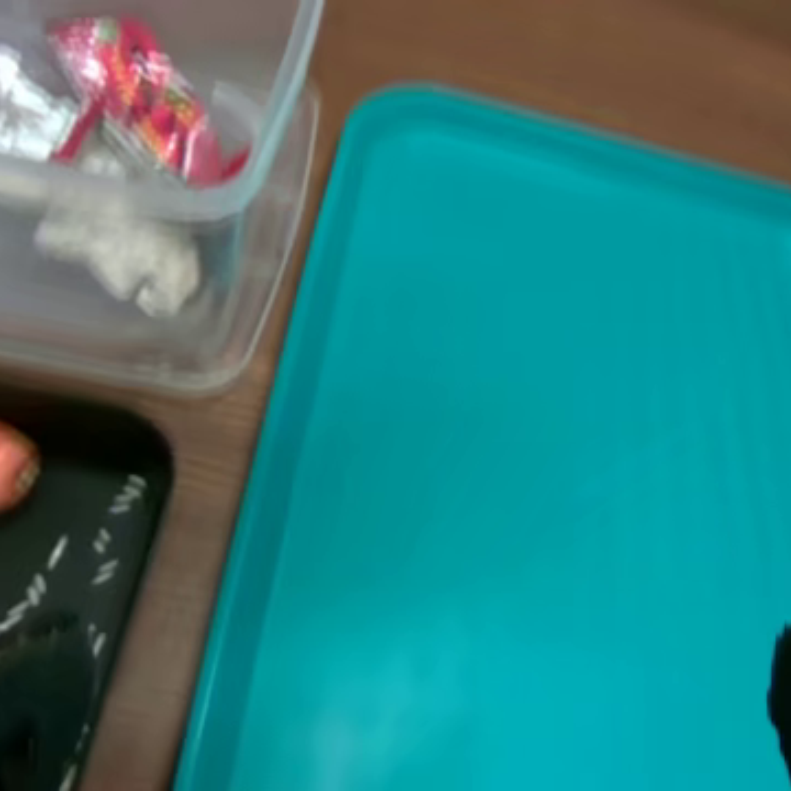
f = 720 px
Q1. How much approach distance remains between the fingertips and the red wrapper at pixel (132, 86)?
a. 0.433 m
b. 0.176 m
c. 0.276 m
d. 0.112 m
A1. c.

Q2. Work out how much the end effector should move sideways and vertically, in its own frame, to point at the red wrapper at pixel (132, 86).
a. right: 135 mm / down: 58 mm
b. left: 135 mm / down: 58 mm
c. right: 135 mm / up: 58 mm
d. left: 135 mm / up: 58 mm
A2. d.

